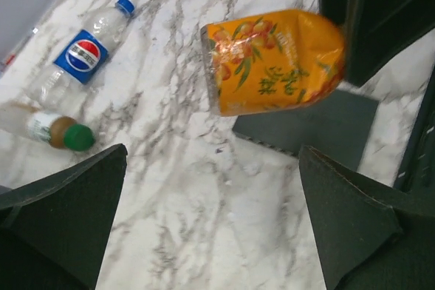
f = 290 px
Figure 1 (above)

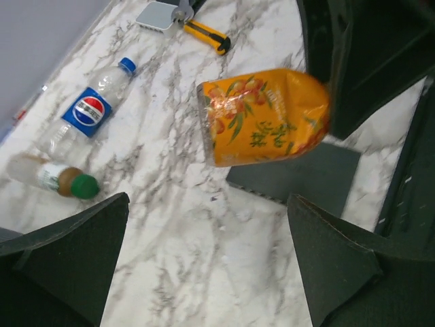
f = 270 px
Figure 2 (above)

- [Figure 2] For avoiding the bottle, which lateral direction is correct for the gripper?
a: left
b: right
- b
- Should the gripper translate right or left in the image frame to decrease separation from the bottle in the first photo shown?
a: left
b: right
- a
